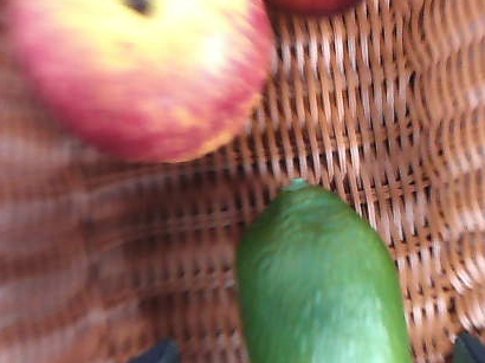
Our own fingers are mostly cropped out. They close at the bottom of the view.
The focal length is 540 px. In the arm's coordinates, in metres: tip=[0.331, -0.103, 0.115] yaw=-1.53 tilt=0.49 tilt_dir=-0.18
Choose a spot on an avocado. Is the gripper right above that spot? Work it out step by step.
Avocado: at (324, 323)
Going straight down, the gripper lands at: (309, 340)
Error right in the image ≈ 0.004 m
Error up in the image ≈ 0.005 m
Image right, in the arm's axes = (cos(yaw), sin(yaw)) = (cos(-1.53), sin(-1.53)) = (0.041, -0.999)
Image up, in the arm's axes = (-sin(yaw), cos(yaw)) = (0.999, 0.041)
Move = error right × image right + error up × image up = 0.004 × (0.041, -0.999) + 0.005 × (0.999, 0.041) = (0.005, -0.004) m
New position = tip + move = (0.331, -0.103) + (0.005, -0.004) = (0.336, -0.107) m
Distance to move = √(0.005² + (-0.004)²) = 0.006 m
Lined up (within 0.02 m)? 0.006 < 0.02, so yes
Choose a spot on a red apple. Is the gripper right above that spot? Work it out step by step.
Red apple: at (137, 45)
Going straight down, the gripper lands at: (309, 340)
Error right in the image ≈ -0.046 m
Error up in the image ≈ 0.077 m
Image right, in the arm's axes = (cos(yaw), sin(yaw)) = (cos(-1.53), sin(-1.53)) = (0.041, -0.999)
Image up, in the arm's axes = (-sin(yaw), cos(yaw)) = (0.999, 0.041)
Move = error right × image right + error up × image up = -0.046 × (0.041, -0.999) + 0.077 × (0.999, 0.041) = (0.075, 0.049) m
New position = tip + move = (0.331, -0.103) + (0.075, 0.049) = (0.406, -0.054) m
Distance to move = √(0.075² + 0.049²) = 0.090 m
Lined up (within 0.02 m)? 0.090 ≥ 0.02, so no
